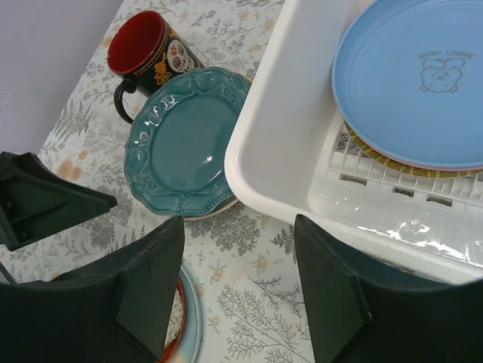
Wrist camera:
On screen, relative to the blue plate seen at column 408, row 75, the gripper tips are lower.
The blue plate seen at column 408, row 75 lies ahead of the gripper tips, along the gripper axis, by 0.19 metres.
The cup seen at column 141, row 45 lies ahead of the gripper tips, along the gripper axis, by 0.37 metres.
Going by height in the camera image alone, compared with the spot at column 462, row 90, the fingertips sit lower.
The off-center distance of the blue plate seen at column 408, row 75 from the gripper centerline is 0.16 metres to the right.
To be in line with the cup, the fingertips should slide 0.15 metres to the left.
